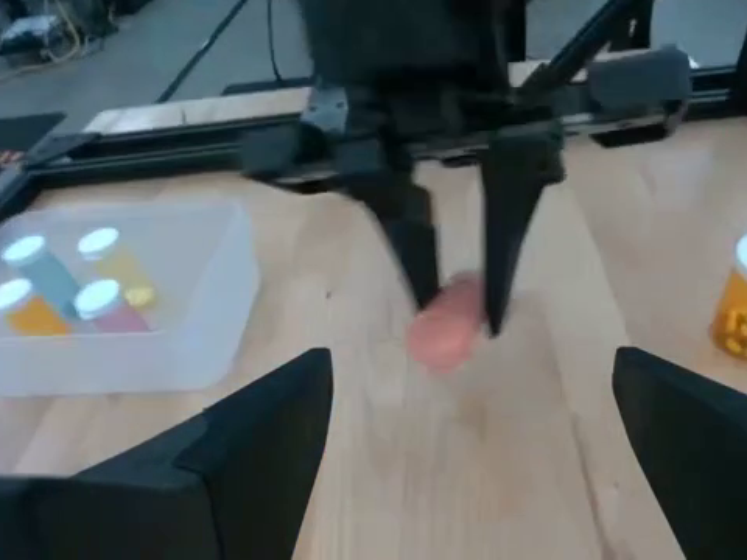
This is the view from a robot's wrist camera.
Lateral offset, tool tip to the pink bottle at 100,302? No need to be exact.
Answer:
left: 21 centimeters
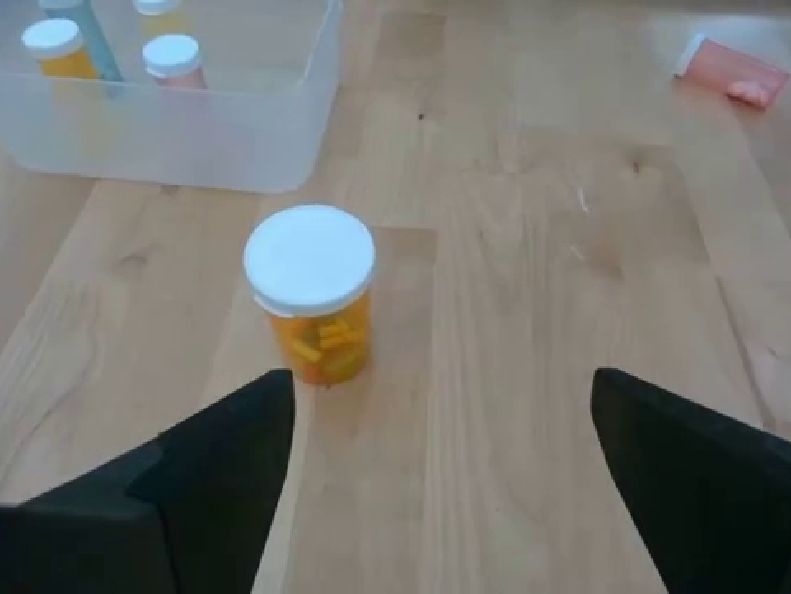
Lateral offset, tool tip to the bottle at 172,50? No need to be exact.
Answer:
left: 12 centimeters
